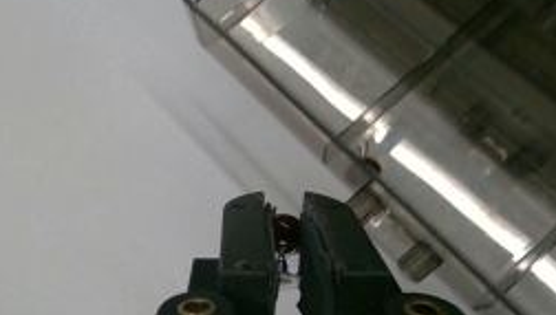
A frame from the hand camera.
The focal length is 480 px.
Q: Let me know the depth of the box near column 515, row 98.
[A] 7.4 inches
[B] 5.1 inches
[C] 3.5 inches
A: A
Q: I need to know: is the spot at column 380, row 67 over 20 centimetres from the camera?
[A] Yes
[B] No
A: A
